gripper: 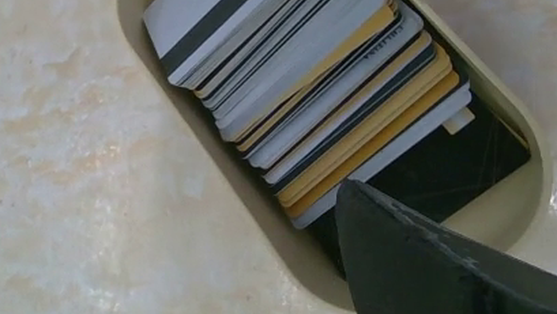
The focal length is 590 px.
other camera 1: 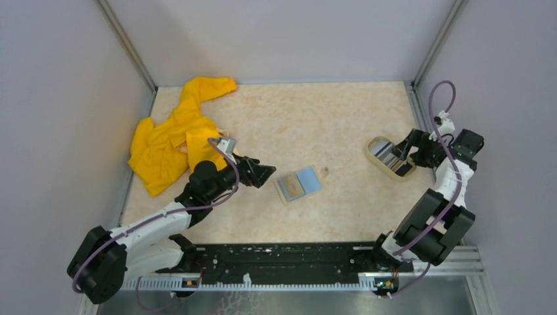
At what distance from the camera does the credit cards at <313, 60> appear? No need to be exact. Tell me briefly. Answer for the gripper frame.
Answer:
236 millimeters or so.
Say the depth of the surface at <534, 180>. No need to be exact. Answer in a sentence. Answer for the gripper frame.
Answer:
It's roughly 223 millimeters from the lens.
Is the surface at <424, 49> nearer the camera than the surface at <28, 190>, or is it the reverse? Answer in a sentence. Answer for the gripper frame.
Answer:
I'd say the surface at <424, 49>.
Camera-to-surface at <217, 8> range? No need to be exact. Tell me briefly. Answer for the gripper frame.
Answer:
Estimated at 240 millimeters.
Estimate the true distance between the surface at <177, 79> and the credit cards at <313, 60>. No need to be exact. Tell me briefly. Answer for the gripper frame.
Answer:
Roughly 56 millimeters in a straight line.
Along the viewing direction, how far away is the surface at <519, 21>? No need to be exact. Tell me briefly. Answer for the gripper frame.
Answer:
245 millimeters.
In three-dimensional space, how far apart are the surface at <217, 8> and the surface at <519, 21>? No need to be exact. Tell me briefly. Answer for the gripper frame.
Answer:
Roughly 119 millimeters in a straight line.
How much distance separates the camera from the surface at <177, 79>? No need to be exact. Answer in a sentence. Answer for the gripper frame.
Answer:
I'd estimate 240 millimeters.
